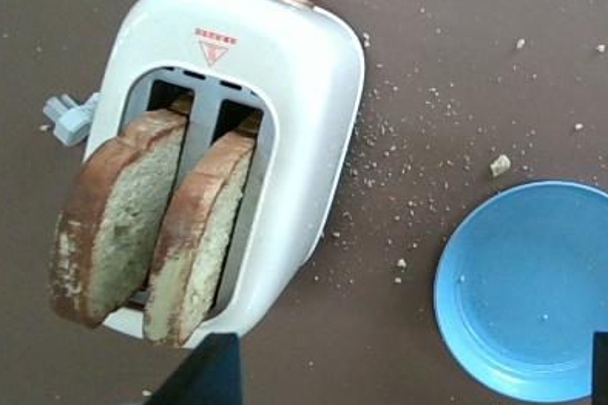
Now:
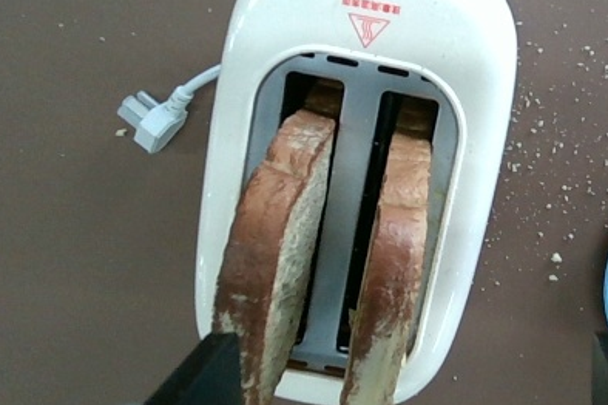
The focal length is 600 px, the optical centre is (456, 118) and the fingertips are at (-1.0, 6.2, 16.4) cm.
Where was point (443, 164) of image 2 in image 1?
[263, 157]
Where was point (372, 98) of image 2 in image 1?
[214, 103]
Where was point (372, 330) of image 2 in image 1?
[165, 253]
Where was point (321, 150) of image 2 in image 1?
[166, 136]
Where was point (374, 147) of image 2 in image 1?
[213, 140]
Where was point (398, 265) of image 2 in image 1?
[189, 210]
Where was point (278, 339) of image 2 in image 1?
[112, 268]
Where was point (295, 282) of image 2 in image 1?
[136, 231]
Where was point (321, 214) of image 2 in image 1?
[170, 187]
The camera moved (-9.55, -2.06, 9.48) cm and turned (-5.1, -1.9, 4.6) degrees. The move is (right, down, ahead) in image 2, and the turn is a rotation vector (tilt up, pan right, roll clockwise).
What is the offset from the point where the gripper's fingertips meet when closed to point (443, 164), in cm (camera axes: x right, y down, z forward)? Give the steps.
In image 1: (263, 157)
Lens distortion: small
With the camera's turn undone = (263, 157) rotated by (5.1, 1.9, -4.6) degrees = (287, 118)
Shift in x = 287 - 443 = -156 px
Pixels from centre = 287 - 456 = -169 px
Depth = (focal length * move right - pixels from centre * move ahead) / shift = (600 * (-9.55) - (-169) * 9.48) / (-156) = (-5730 - (-1602.12)) / (-156) = -4127.88 / (-156) = 26.5 cm
Right of the camera = (x - centre x) * depth / focal length = (443 - 456) * 26.5 / 600 = -0.6 cm
Down from the camera = (y - centre y) * depth / focal length = (164 - 118) * 26.5 / 600 = 2.0 cm
Offset = (right, down, depth) - fingertips = (-0.6, 2.0, 26.5) - (-1.0, 6.2, 16.4) = (0.4, -4.2, 10.1) cm
Between the fingers? no
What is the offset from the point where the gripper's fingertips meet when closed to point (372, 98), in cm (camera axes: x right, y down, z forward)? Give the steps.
In image 1: (214, 103)
Lens distortion: small
With the camera's turn undone = (214, 103) rotated by (5.1, 1.9, -4.6) degrees = (233, 68)
Shift in x = 233 - 372 = -139 px
Pixels from centre = 233 - 456 = -223 px
Depth = (focal length * move right - pixels from centre * move ahead) / shift = (600 * (-9.55) - (-223) * 9.48) / (-139) = (-5730 - (-2114.04)) / (-139) = -3615.96 / (-139) = 26.0 cm
Right of the camera = (x - centre x) * depth / focal length = (372 - 456) * 26.0 / 600 = -3.6 cm
Down from the camera = (y - centre y) * depth / focal length = (98 - 118) * 26.0 / 600 = -0.9 cm
Offset = (right, down, depth) - fingertips = (-3.6, -0.9, 26.0) - (-1.0, 6.2, 16.4) = (-2.6, -7.1, 9.6) cm
Between the fingers? no
